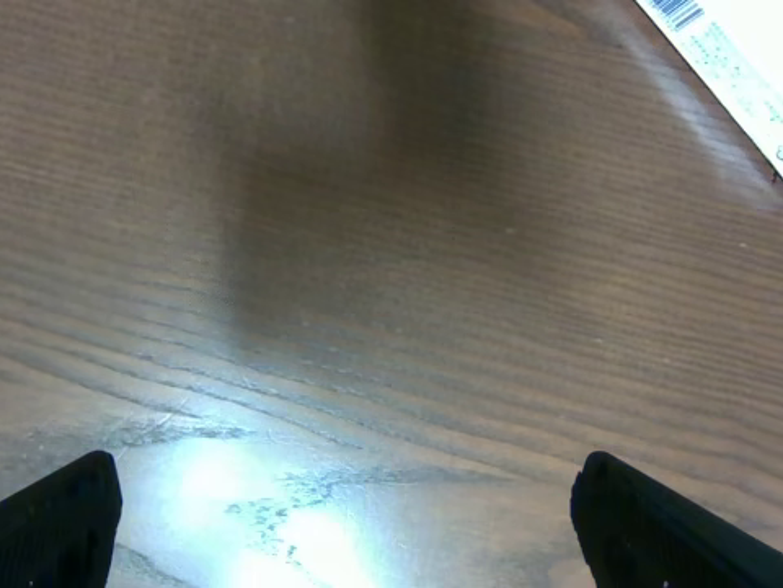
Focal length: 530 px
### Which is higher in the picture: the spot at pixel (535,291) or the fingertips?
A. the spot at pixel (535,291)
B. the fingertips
A. the spot at pixel (535,291)

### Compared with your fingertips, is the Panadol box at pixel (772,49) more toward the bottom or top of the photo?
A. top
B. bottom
A. top

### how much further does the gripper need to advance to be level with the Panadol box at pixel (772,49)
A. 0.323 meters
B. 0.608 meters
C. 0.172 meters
C. 0.172 meters

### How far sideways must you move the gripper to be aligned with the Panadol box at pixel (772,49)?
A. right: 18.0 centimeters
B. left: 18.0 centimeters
A. right: 18.0 centimeters

